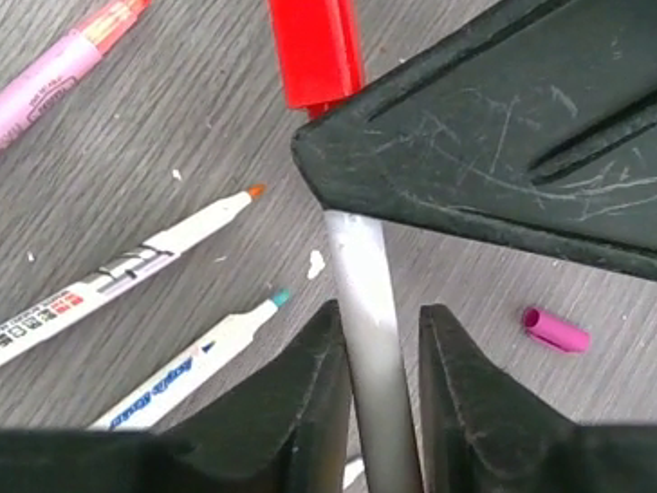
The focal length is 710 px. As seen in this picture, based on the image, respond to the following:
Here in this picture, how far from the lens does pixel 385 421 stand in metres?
0.12

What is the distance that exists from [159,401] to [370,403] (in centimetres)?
13.7

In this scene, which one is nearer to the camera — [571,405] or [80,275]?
[80,275]

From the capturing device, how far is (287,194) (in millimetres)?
254

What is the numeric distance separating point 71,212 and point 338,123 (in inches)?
5.37

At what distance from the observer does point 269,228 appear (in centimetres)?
25.4

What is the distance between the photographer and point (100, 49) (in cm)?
20.5

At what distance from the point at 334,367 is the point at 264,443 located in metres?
0.03

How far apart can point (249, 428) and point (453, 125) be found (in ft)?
0.17

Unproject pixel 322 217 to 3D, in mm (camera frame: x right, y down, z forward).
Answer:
(-2, -11, 263)

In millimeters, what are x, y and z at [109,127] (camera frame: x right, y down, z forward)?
(-66, -36, 219)

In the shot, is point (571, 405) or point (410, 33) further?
point (571, 405)

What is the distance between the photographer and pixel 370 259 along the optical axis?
11.7 cm

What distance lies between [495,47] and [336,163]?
0.097 ft

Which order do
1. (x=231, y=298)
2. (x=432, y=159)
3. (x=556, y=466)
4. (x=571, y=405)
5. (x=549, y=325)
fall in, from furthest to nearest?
(x=571, y=405), (x=549, y=325), (x=231, y=298), (x=432, y=159), (x=556, y=466)

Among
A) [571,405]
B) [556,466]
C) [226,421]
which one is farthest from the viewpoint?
[571,405]

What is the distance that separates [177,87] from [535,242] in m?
0.15

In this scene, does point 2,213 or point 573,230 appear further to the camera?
point 2,213

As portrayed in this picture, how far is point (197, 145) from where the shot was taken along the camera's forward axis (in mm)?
234

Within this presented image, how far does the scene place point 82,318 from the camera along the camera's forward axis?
0.752 feet

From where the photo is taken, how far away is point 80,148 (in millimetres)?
217

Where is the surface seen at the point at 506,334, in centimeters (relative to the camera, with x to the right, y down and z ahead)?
(8.4, 4.1, 32.7)

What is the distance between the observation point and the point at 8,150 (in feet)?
0.68
